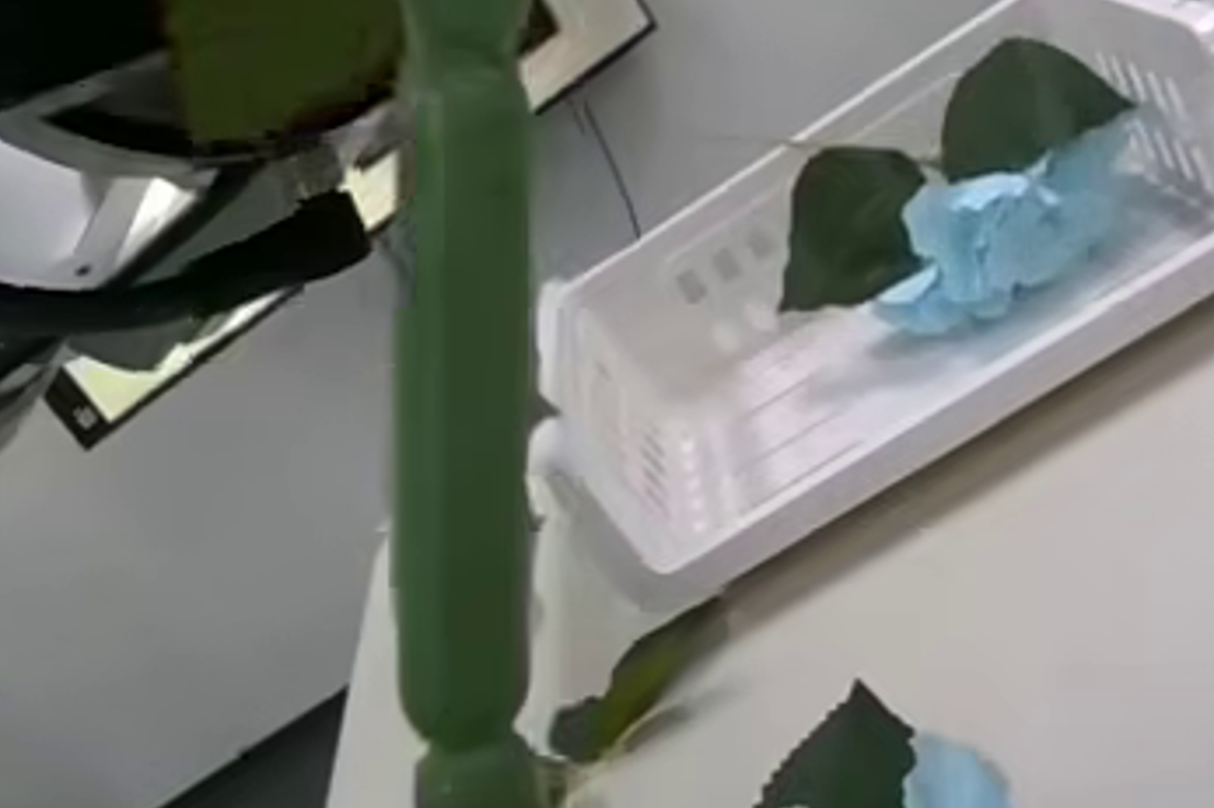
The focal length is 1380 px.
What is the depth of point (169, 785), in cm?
279.0
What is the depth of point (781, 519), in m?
0.63
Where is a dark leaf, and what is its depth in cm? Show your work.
Position in the image: (1023, 103)
Opposite edges: (942, 144), (1084, 67)
Apparent span = √((1084 - 942)² + (144 - 67)²) = 162 px
Actual span ≈ 8.0 cm
Distance = focal length · actual span / apparent span = 1380 · 8.0 / 162 = 68.1 cm
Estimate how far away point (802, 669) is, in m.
0.58
